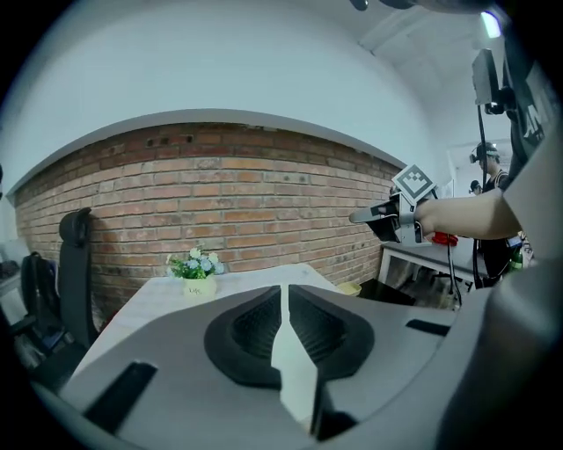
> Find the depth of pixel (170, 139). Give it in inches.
About 16.4 inches from the camera.
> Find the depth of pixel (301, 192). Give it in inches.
About 25.9 inches from the camera.
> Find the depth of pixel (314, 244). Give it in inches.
About 28.3 inches from the camera.
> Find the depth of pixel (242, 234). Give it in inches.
About 22.9 inches from the camera.
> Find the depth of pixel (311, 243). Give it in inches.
About 28.1 inches from the camera.
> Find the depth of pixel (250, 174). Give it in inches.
About 22.2 inches from the camera.
